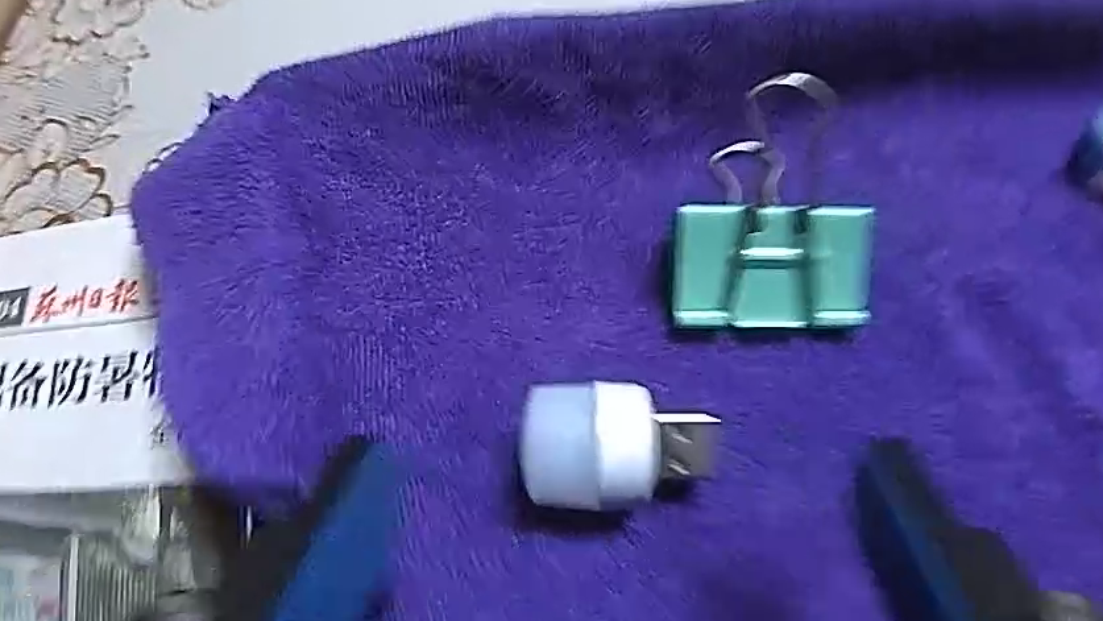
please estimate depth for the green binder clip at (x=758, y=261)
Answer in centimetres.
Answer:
17 centimetres
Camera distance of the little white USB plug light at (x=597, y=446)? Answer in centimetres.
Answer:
14 centimetres
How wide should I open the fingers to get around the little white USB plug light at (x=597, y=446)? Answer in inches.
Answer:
1 inch
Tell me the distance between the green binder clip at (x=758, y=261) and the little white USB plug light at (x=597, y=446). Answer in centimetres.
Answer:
6 centimetres
